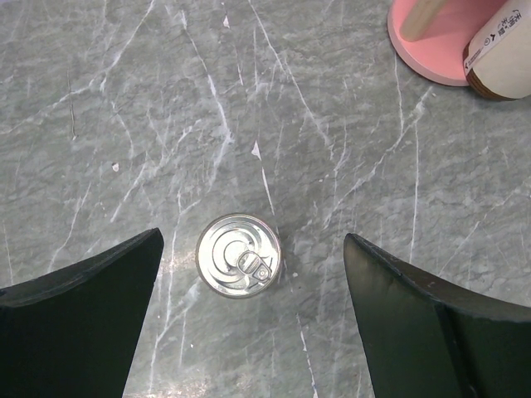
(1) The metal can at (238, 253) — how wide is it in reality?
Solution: A grasp on the metal can at (238, 253) requires a jaw opening of about 7.3cm.
